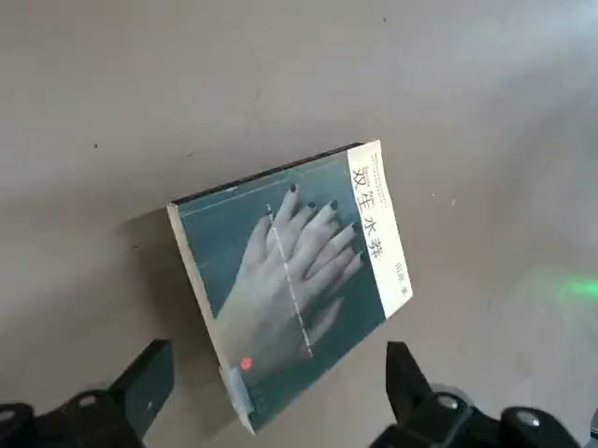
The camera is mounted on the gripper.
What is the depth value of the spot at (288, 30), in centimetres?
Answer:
29.3 centimetres.
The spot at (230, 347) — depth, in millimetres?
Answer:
231 millimetres.
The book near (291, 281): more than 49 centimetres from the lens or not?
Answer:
No.
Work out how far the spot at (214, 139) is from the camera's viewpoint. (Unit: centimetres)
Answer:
25.9 centimetres.
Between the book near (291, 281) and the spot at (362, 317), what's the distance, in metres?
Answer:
0.089 metres.
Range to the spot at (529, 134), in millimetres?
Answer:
577 millimetres.
